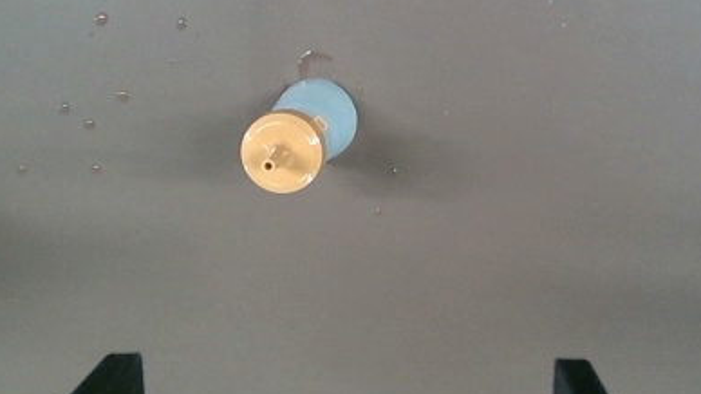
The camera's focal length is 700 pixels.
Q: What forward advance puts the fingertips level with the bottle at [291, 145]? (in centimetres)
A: 28.7
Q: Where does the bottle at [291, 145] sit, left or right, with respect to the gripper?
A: left
